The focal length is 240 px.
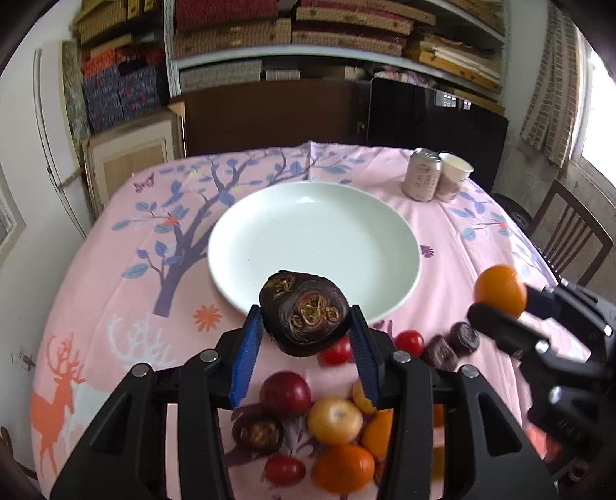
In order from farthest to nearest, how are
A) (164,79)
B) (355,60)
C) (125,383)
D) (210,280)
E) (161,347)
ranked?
(355,60) → (164,79) → (210,280) → (161,347) → (125,383)

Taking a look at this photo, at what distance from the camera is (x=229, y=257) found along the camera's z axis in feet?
0.904

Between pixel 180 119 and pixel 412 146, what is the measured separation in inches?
43.72

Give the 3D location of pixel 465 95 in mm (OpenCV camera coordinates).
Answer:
(878, -863, 845)

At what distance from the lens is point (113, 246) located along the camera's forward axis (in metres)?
0.296

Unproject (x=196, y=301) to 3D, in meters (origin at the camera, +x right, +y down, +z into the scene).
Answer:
(-0.123, 0.055, 0.247)

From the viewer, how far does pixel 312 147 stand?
21.29 inches

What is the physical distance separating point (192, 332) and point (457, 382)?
0.775ft

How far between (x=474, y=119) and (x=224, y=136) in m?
1.322

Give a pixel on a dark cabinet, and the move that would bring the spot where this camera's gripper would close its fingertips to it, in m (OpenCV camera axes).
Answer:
[277,112], offset (-0.121, -0.674, 0.801)

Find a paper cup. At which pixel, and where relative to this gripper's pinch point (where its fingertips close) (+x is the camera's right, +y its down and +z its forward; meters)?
(454, 177), offset (0.280, -0.177, 0.233)

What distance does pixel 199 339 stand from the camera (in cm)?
21.5

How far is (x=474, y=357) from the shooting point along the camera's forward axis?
7.77 inches

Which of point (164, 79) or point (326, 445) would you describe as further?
point (164, 79)

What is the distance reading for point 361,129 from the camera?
3.365 ft

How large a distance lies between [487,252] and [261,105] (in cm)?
101.8

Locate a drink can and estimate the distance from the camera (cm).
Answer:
(421, 175), 37.2 cm

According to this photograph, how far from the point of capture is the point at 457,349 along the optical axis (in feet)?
0.634

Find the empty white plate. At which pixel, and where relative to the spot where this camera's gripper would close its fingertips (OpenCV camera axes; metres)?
(308,223), offset (0.006, -0.078, 0.209)

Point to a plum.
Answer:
(285, 392)

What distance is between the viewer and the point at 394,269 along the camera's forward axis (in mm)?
272

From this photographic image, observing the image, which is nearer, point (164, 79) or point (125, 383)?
point (125, 383)

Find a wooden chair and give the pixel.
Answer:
(569,239)
